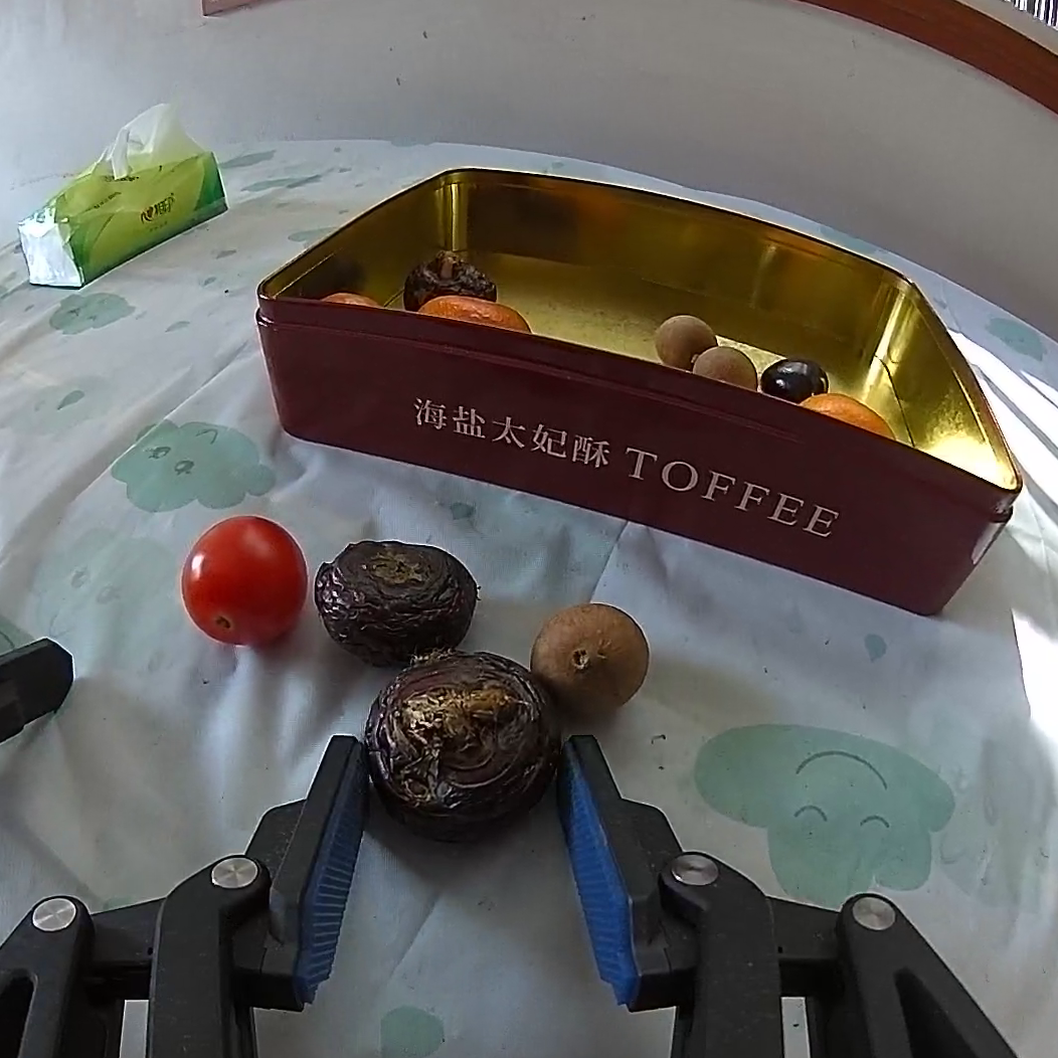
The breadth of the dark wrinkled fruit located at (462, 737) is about 0.036 metres.
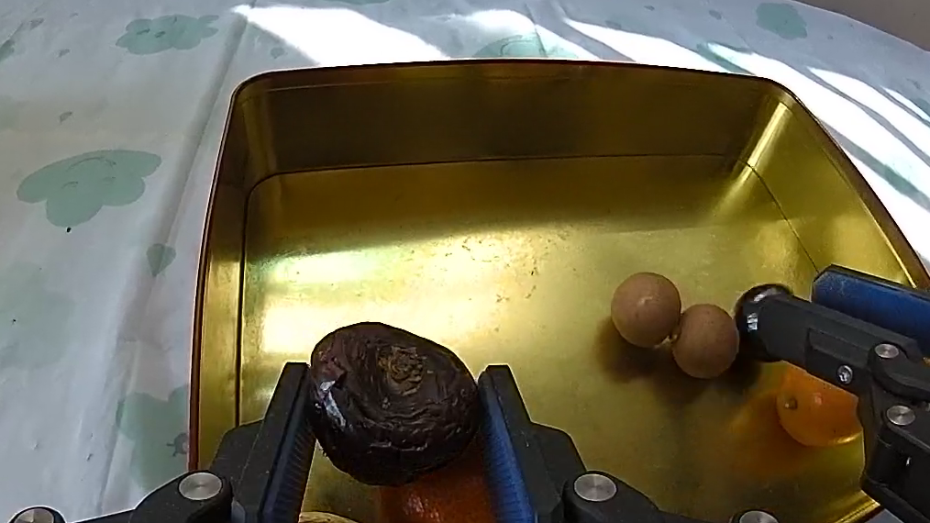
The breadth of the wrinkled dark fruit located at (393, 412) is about 0.031 metres.
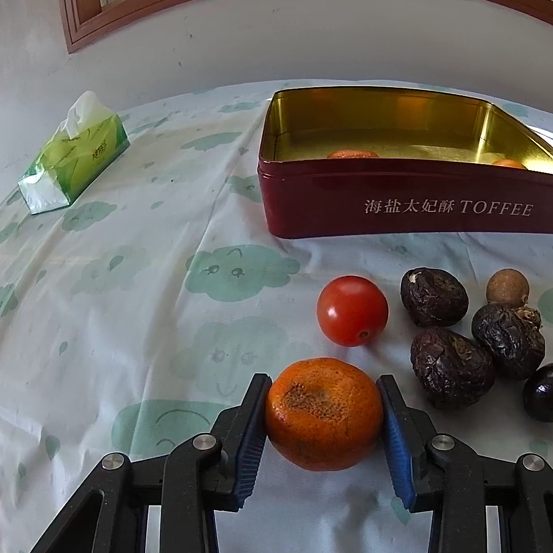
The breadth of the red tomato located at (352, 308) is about 0.030 metres.
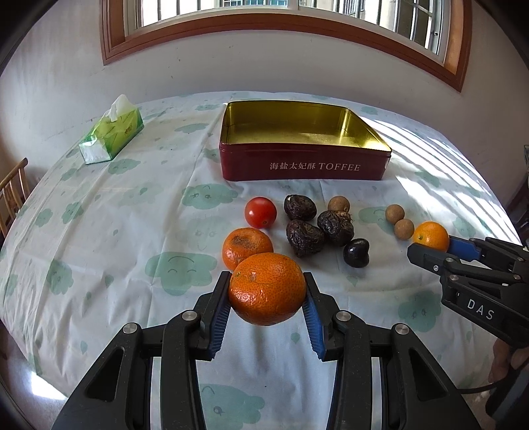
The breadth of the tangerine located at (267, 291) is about 0.039 metres.
